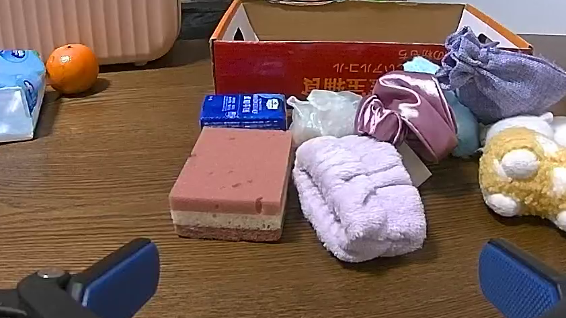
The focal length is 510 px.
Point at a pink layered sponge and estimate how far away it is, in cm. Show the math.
Location: (228, 193)
Edges: (176, 180), (287, 187)
Span in the image = sqrt((287 - 176)^2 + (187 - 180)^2) = 111 px
Real span ≈ 7.0 cm
Distance = focal length * real span / span in the image = 510 * 7.0 / 111 = 32.2 cm
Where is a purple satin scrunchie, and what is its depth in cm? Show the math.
Location: (407, 103)
Edges: (400, 143), (429, 74)
Span in the image = sqrt((429 - 400)^2 + (143 - 74)^2) = 75 px
Real span ≈ 5.1 cm
Distance = focal length * real span / span in the image = 510 * 5.1 / 75 = 34.7 cm
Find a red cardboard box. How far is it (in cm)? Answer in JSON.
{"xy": [291, 48], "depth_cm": 46.5}
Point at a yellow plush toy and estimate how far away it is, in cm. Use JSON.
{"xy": [534, 175], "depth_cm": 30.4}
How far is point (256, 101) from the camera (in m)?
0.439
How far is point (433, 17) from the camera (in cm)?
68.1
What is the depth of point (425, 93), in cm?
33.4
